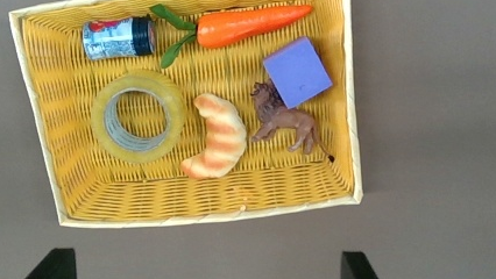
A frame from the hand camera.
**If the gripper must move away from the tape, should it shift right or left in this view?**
right

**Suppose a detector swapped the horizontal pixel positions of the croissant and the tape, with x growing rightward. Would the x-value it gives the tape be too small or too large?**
too large

